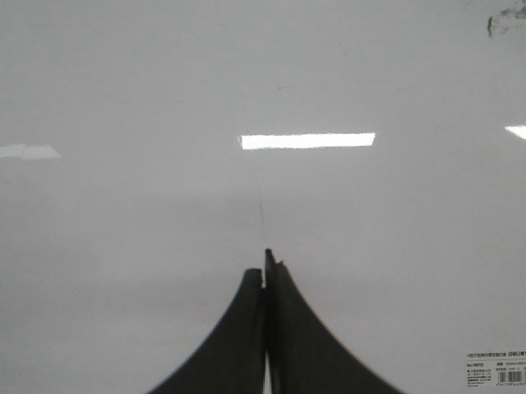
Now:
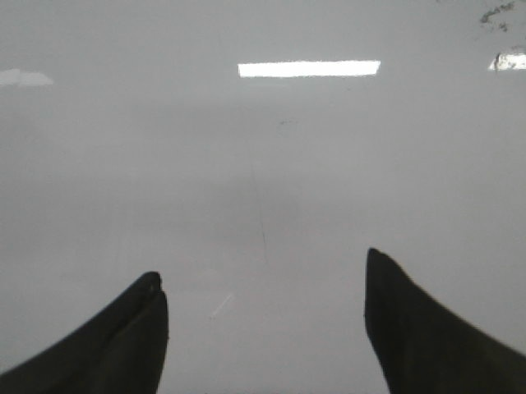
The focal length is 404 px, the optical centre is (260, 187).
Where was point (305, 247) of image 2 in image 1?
[305, 221]
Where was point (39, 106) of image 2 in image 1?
[36, 74]
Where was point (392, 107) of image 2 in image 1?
[389, 71]
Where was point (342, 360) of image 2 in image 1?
hidden
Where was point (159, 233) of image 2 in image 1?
[150, 207]
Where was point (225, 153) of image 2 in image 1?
[221, 120]
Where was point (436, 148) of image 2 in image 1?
[438, 112]
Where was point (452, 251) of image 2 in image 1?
[464, 225]
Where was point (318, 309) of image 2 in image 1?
[322, 294]
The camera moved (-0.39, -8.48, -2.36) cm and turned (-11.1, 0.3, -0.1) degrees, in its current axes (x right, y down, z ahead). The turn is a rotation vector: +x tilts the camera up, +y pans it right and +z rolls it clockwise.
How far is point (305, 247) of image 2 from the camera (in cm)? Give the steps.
In image 1: (305, 221)
Lens distortion: small
Corrected for the turn = (305, 221) rotated by (11.1, -0.3, 0.1) degrees = (303, 143)
Disparity in y = 143 − 247 = -104 px
Pixels from centre = 143 − 187 = -44 px
Depth = (focal length × move down − pixels from centre × move ahead) ÷ disparity = (404 × (-8.48) − (-44) × (-2.36)) ÷ (-104) = (-3425.92 − 103.84) ÷ (-104) = -3529.76 ÷ (-104) = 33.9 cm
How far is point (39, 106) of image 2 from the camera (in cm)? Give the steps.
In image 1: (36, 74)
Lens distortion: small
Corrected for the turn = (36, 74) rotated by (11.1, -0.3, 0.1) degrees = (16, -17)
Disparity in y = -17 − 106 = -123 px
Pixels from centre = -17 − 187 = -204 px
Depth = (focal length × move down − pixels from centre × move ahead) ÷ disparity = (404 × (-8.48) − (-204) × (-2.36)) ÷ (-123) = (-3425.92 − 481.44) ÷ (-123) = -3907.36 ÷ (-123) = 31.8 cm
